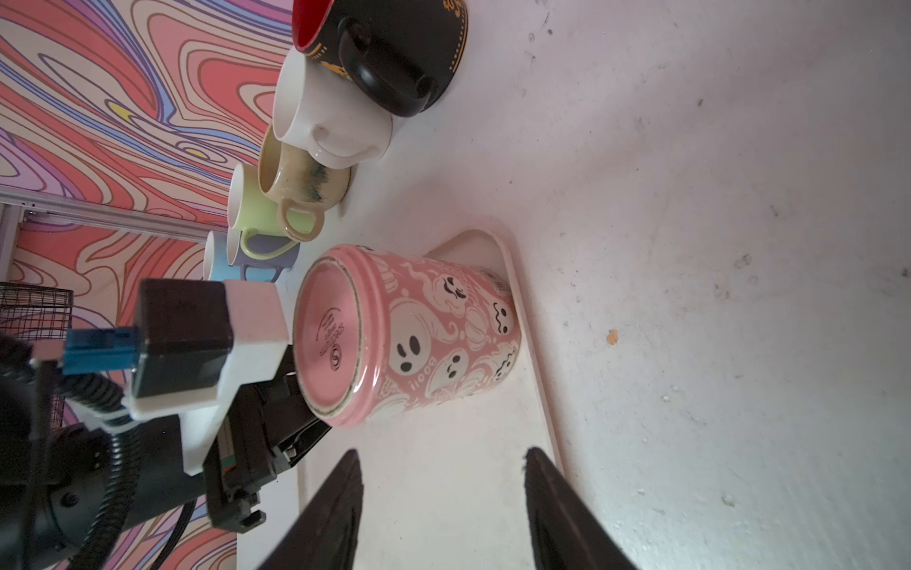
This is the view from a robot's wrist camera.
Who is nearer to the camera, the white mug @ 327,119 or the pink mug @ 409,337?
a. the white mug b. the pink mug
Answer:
b. the pink mug
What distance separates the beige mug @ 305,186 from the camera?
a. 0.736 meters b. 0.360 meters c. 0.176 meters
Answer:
b. 0.360 meters
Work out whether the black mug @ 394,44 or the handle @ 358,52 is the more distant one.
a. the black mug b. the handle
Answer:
a. the black mug
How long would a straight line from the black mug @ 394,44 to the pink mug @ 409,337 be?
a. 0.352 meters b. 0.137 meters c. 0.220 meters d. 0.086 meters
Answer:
c. 0.220 meters
